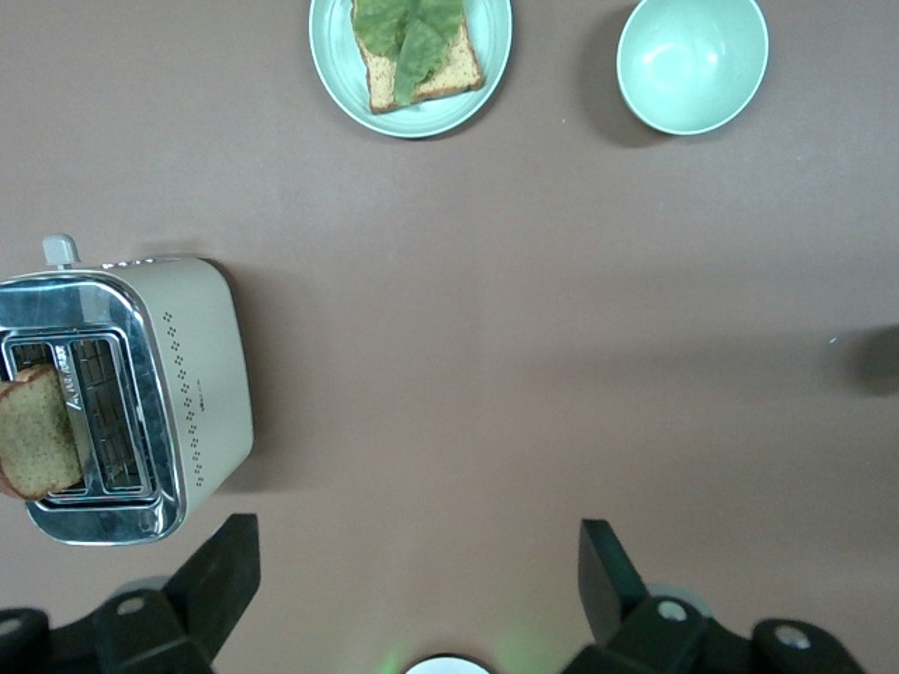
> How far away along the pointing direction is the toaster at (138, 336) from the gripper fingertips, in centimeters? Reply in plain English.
For the fingertips to be even with the toaster at (138, 336), the arm must advance 29 cm.
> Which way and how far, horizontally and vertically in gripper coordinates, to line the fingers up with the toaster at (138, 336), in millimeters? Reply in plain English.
The in-plane displacement from the gripper axis to the toaster at (138, 336) amounts to 250 mm to the left and 43 mm up.
